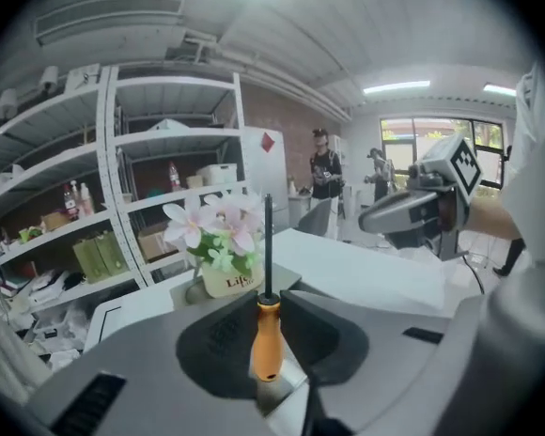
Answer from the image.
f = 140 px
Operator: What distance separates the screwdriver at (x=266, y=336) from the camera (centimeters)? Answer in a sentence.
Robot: The estimated depth of the screwdriver at (x=266, y=336) from the camera is 9.9 centimeters.
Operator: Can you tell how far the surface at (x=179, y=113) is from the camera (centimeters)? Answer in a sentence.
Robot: From the viewpoint of this photo, the surface at (x=179, y=113) is 111.9 centimeters away.
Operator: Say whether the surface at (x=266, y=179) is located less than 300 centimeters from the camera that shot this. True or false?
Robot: true
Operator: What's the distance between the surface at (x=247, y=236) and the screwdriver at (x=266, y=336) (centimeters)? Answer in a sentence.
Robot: A string stretched from the surface at (x=247, y=236) to the screwdriver at (x=266, y=336) would measure 11.3 centimeters.
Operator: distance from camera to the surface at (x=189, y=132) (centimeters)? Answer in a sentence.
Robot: The surface at (x=189, y=132) lies at roughly 80.2 centimeters from the camera.
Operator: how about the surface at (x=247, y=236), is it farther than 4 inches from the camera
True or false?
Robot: true
